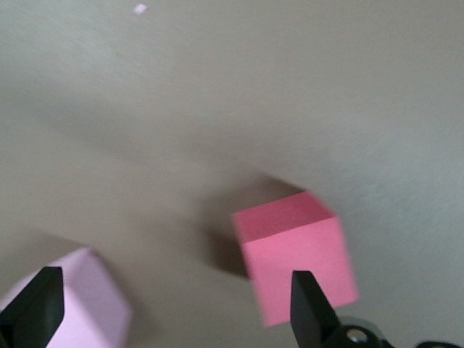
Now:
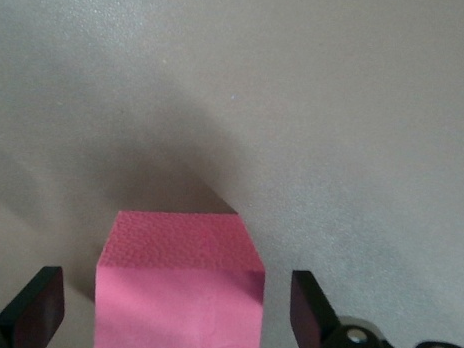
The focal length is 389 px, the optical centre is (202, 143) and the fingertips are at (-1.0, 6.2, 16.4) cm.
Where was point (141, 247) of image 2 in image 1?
[261, 227]
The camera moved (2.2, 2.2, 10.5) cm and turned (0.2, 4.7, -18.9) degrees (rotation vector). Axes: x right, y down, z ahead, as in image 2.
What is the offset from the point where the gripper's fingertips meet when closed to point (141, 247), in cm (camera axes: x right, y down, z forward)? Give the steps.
Same point in image 1: (261, 227)
Lens distortion: small
Without the rotation = (261, 227) rotated by (-0.2, -4.7, 18.9) degrees = (199, 237)
Parallax in x = 199 - 141 = 58 px
Pixels from centre = 199 - 202 = -3 px
Depth = (focal length · move right - pixels from centre · move ahead) / parallax = (389 · 2.2 - (-3) · 10.5) / 58 = (855.8 - (-31.5)) / 58 = 887.3 / 58 = 15.3 cm
Right of the camera = (x - centre x) · depth / focal length = (141 - 202) · 15.3 / 389 = -2.4 cm
Down from the camera = (y - centre y) · depth / focal length = (247 - 143) · 15.3 / 389 = 4.1 cm
Offset = (right, down, depth) - fingertips = (-2.4, 4.1, 15.3) - (-1.0, 6.2, 16.4) = (-1.4, -2.1, -1.1) cm
Would closing now pinch that exact spot? no
